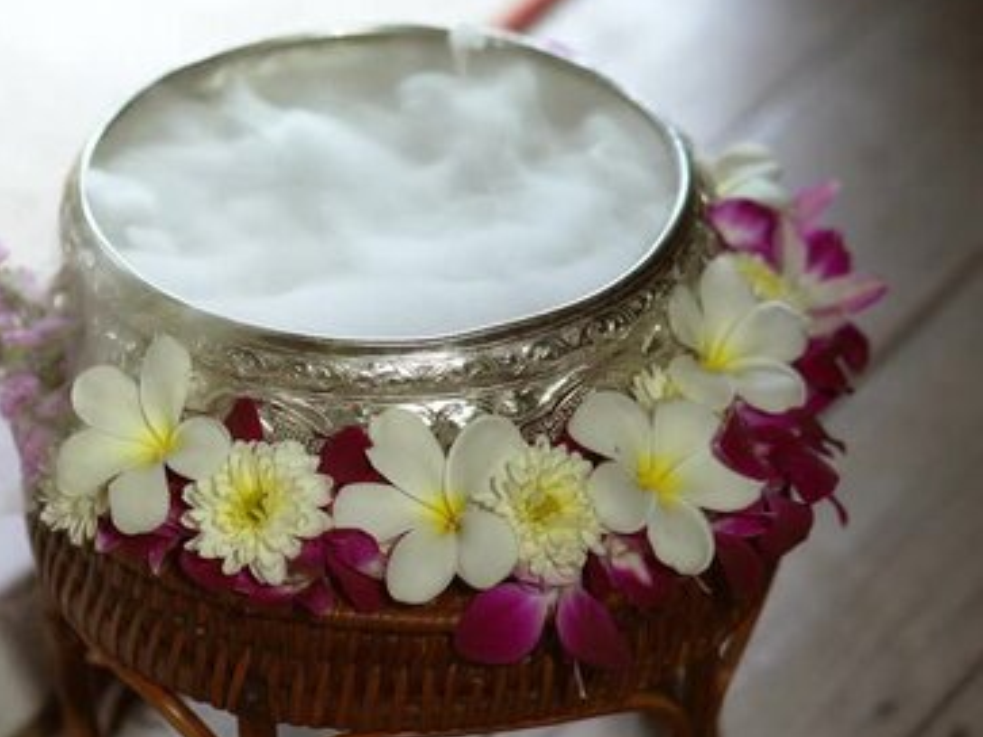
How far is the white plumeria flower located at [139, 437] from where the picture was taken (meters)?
Around 1.33m.
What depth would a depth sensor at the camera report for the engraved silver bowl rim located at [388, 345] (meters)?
Around 1.31m.
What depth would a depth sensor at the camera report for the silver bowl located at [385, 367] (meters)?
Around 1.31m.
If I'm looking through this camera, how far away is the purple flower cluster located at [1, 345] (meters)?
Around 1.42m.
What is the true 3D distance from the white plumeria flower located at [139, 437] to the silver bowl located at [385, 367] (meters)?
Around 0.10m.
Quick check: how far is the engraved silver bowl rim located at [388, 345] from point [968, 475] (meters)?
Around 0.54m.
